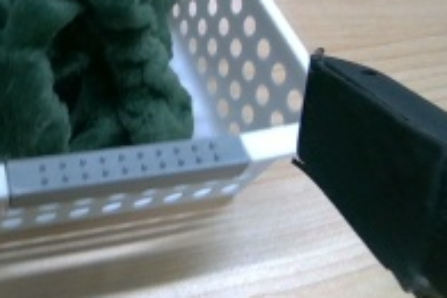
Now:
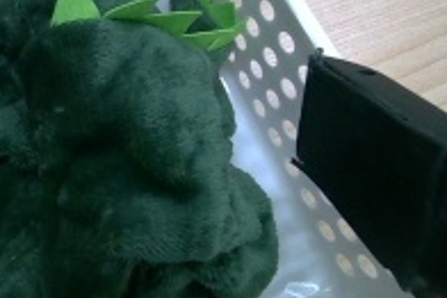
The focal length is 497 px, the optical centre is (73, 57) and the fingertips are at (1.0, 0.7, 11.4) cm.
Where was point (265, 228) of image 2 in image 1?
[183, 109]
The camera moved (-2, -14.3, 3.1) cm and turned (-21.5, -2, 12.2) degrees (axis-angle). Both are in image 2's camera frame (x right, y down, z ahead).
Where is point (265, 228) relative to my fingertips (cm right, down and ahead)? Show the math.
In image 1: (183, 109)
Lens distortion: small
Corrected for the turn = (183, 109) rotated by (21.5, 2, -12.2) degrees = (195, -108)
Shift in y = -108 − 228 = -336 px
Pixels from centre = -108 − 57 = -165 px
Depth = (focal length × move down − pixels from centre × move ahead) ÷ shift = (497 × (-14.3) − (-165) × 3.1) ÷ (-336) = (-7107.1 − (-511.5)) ÷ (-336) = -6595.6 ÷ (-336) = 19.6 cm
Right of the camera = (x − centre x) × depth ÷ focal length = (265 − 73) × 19.6 ÷ 497 = 7.6 cm
Down from the camera = (y − centre y) × depth ÷ focal length = (228 − 57) × 19.6 ÷ 497 = 6.7 cm
Offset = (right, down, depth) − fingertips = (7.6, 6.7, 19.6) − (1.0, 0.7, 11.4) = (6.6, 6.0, 8.2) cm
Between the fingers? no
